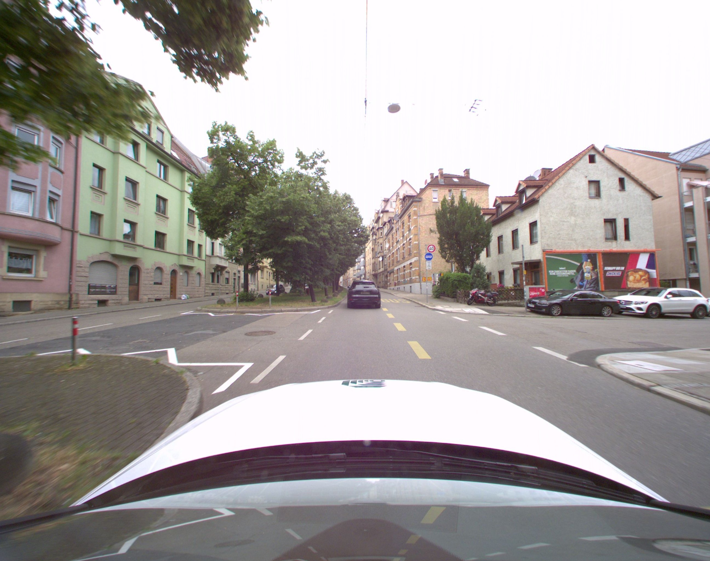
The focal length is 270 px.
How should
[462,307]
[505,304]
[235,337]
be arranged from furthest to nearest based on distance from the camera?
[505,304]
[462,307]
[235,337]

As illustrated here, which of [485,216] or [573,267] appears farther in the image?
[485,216]

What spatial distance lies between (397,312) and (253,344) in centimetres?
792

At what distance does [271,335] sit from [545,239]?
1908 centimetres

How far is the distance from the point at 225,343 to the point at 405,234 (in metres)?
34.1

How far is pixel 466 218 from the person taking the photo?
20525 millimetres

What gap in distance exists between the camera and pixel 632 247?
718 inches

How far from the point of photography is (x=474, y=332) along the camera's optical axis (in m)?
8.11

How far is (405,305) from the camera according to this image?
18.5 metres

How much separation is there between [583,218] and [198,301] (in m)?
32.7

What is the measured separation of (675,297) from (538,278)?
21.2 ft

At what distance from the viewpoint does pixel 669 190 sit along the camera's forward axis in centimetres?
2123

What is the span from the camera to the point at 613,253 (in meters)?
18.1

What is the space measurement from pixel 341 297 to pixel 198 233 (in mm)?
18498

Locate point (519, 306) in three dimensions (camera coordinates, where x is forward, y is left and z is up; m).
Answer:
(17.81, -10.68, -1.81)

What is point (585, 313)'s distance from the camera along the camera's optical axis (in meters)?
14.7

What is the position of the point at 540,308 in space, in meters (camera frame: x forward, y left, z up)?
(14.17, -9.60, -1.55)

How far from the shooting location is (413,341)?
657cm

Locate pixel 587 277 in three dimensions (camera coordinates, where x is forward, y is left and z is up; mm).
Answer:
(18068, -15512, 111)

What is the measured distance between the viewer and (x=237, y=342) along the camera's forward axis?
22.1ft

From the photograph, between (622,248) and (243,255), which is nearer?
(243,255)

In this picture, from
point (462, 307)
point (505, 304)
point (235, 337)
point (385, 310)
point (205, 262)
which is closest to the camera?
point (235, 337)

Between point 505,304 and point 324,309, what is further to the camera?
point 505,304
